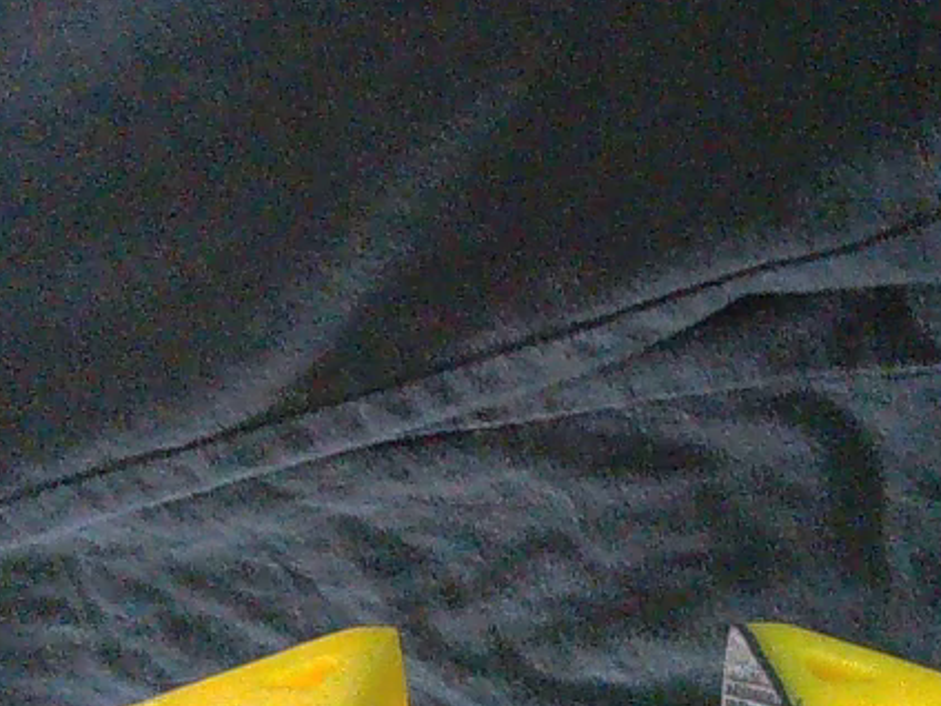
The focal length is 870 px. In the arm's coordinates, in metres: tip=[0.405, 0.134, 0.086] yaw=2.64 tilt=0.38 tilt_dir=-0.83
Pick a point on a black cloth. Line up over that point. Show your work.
Black cloth: at (558, 245)
Going straight down, the gripper lands at: (700, 421)
Error right in the picture ≈ -0.024 m
Error up in the picture ≈ 0.030 m
Picture right, in the arm's axes = (cos(yaw), sin(yaw)) = (cos(2.64), sin(2.64)) = (-0.877, 0.481)
Picture up, in the arm's axes = (-sin(yaw), cos(yaw)) = (-0.481, -0.877)
Move = error right * picture right + error up * picture up = -0.024 * (-0.877, 0.481) + 0.030 * (-0.481, -0.877) = (0.007, -0.038) m
Goal = tip + move = (0.405, 0.134) + (0.007, -0.038) = (0.412, 0.096) m
Distance to move = sqrt(0.007^2 + (-0.038)^2) = 0.039 m
Lined up before the move (within 0.02 m)? 0.039 >= 0.02, so no
